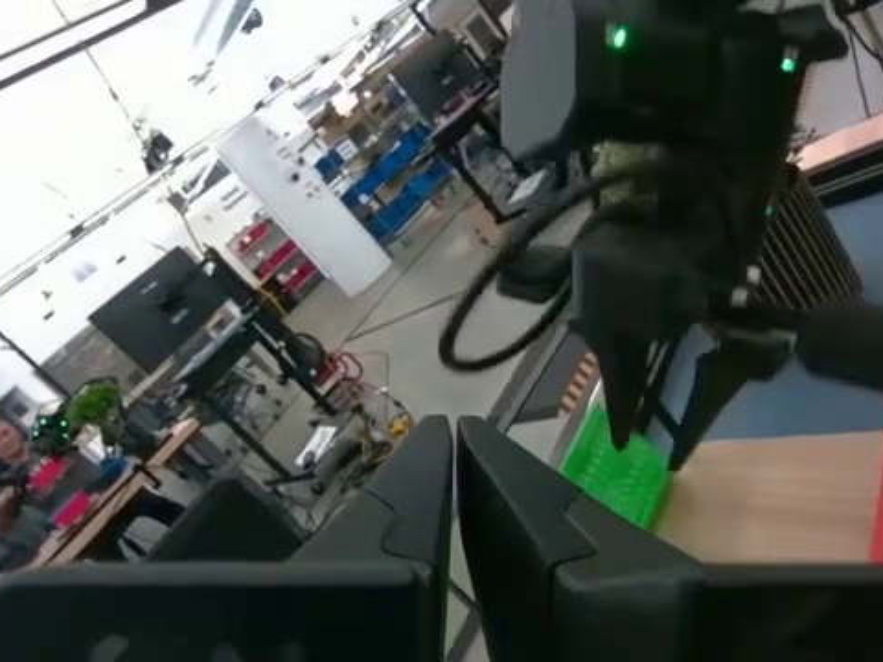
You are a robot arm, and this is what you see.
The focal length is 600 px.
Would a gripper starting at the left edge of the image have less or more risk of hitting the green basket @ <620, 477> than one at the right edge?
less
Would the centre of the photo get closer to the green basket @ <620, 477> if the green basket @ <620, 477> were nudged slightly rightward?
no
